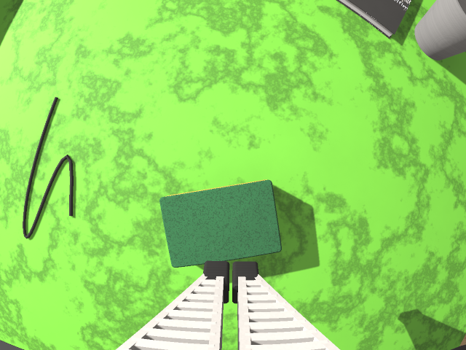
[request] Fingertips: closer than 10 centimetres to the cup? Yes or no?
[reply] no
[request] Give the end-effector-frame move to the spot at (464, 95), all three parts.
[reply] right 28.6 centimetres, up 8.4 centimetres, forward 18.3 centimetres
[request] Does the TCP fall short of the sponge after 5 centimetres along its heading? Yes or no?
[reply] yes
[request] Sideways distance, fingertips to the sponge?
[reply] left 0.8 centimetres
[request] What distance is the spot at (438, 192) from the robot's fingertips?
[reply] 27.2 centimetres
